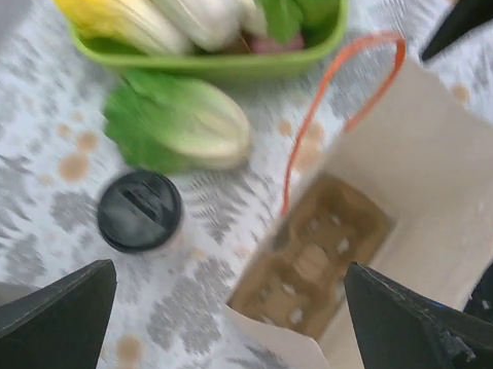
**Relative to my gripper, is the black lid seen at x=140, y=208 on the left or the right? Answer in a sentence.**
Relative to the gripper, the black lid seen at x=140, y=208 is on the left.

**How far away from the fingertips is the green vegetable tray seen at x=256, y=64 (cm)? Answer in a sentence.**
The green vegetable tray is located 40.3 cm from the end effector's fingertips.

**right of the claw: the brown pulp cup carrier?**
yes

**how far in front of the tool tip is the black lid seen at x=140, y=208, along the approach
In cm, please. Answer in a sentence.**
The remaining forward travel before the fingers are even with the black lid seen at x=140, y=208 is 19.0 cm.

